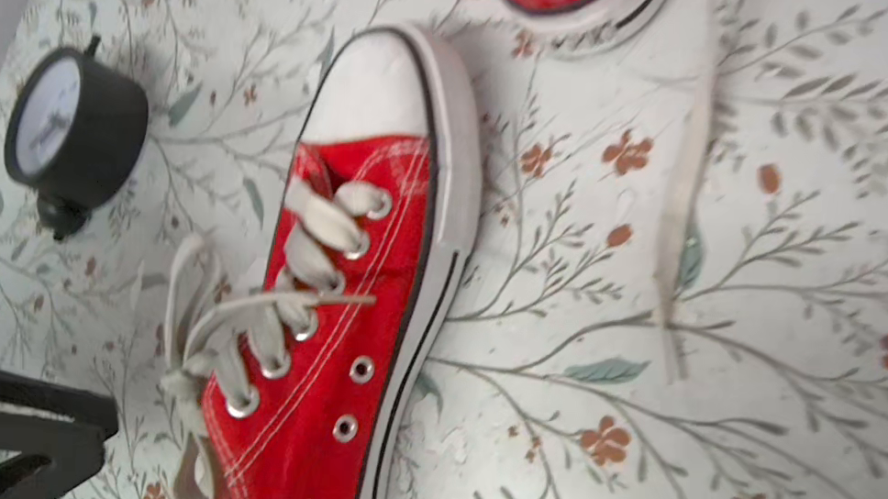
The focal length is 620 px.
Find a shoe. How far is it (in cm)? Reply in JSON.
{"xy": [294, 365], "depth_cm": 20.5}
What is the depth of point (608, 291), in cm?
21.5
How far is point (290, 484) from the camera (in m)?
0.197
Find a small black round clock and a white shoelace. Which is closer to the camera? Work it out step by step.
Small black round clock: at (80, 116), depth: about 35.4 cm
White shoelace: at (208, 327), depth: about 20.6 cm
Comparison: 20.6 < 35.4
Closer to the camera: white shoelace
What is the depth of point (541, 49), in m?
0.251
